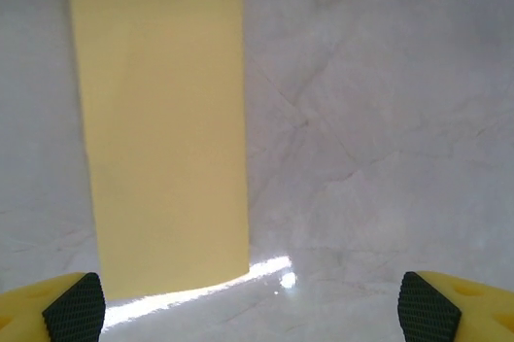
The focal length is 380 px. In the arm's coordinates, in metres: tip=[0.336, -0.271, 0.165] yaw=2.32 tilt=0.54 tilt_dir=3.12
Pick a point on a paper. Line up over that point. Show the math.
Paper: at (160, 117)
Where the gripper would land: (153, 187)
Offset right in the image: about 0.006 m
Offset up in the image: about 0.043 m
Image right, in the arm's axes = (cos(yaw), sin(yaw)) = (cos(2.32), sin(2.32)) = (-0.681, 0.732)
Image up, in the arm's axes = (-sin(yaw), cos(yaw)) = (-0.732, -0.681)
Move = offset right * image right + offset up * image up = 0.006 * (-0.681, 0.732) + 0.043 * (-0.732, -0.681) = (-0.036, -0.025) m
Target = tip + move = (0.336, -0.271) + (-0.036, -0.025) = (0.300, -0.296) m
Distance to move = sqrt((-0.036)^2 + (-0.025)^2) = 0.044 m
Lined up already (within 0.02 m)? 0.044 >= 0.02, so no
